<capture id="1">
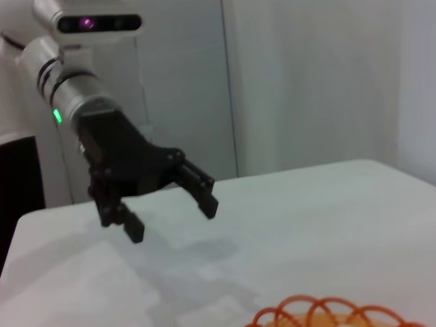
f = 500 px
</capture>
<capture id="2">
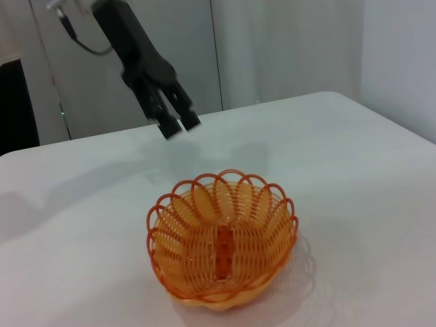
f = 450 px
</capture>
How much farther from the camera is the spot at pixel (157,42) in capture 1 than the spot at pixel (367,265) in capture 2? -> 140.3 cm
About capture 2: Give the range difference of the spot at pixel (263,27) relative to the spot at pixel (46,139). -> about -41.2 cm
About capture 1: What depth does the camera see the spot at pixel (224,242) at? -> about 59.9 cm
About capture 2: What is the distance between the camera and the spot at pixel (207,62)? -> about 193.7 cm
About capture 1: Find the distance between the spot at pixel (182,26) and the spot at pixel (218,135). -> about 44.1 cm
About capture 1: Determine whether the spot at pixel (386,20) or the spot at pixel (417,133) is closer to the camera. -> the spot at pixel (417,133)
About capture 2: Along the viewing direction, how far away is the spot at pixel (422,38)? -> about 65.3 cm
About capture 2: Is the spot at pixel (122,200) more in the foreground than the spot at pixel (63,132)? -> yes
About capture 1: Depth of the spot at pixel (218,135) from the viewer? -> about 200.4 cm
